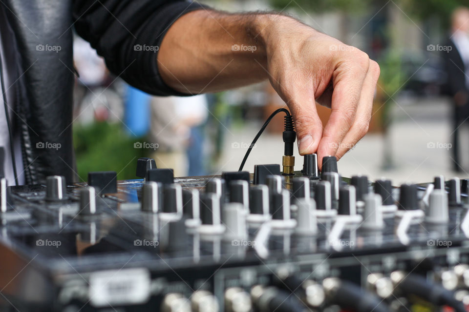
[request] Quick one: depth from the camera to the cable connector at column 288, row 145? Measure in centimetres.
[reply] 68.5
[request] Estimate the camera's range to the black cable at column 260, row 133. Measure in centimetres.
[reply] 70.4
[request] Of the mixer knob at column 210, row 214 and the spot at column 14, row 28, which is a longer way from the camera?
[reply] spot at column 14, row 28
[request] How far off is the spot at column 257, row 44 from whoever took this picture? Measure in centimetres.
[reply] 72.3
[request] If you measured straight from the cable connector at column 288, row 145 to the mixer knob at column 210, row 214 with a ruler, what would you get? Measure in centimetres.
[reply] 21.1
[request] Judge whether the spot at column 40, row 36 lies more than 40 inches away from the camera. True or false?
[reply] False.
